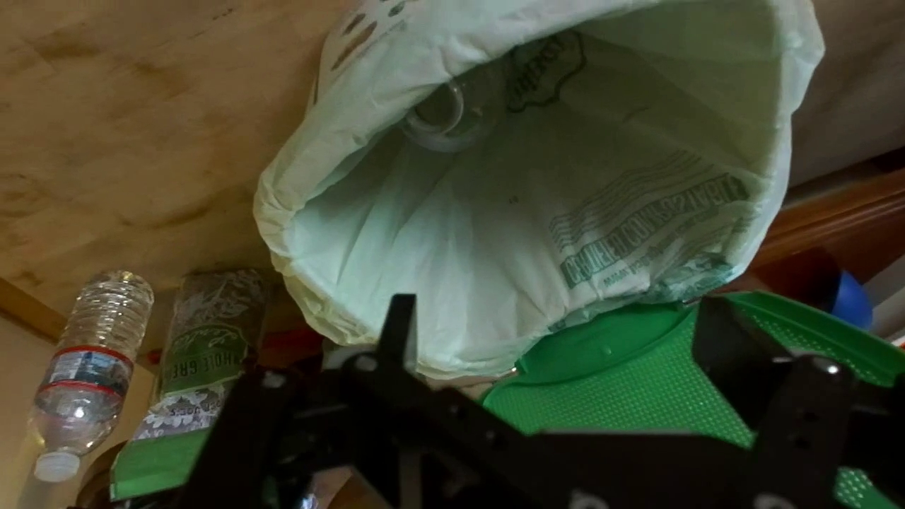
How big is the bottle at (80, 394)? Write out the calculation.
Real size ≈ 19.5 cm
Endpoints: (52, 481), (122, 271)
Apparent size = √((122 − 52)² + (481 − 271)²) = 221 px
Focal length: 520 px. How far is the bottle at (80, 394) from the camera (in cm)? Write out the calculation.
Depth = focal length × real size ÷ apparent size = 520 × 19.5 ÷ 221 = 45.9 cm
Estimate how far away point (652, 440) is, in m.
0.09
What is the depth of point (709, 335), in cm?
15.0
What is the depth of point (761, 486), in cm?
7.3
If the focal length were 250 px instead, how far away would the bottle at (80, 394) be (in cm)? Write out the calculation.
Depth = focal length × real size ÷ apparent size = 250 × 19.5 ÷ 221 = 22.1 cm
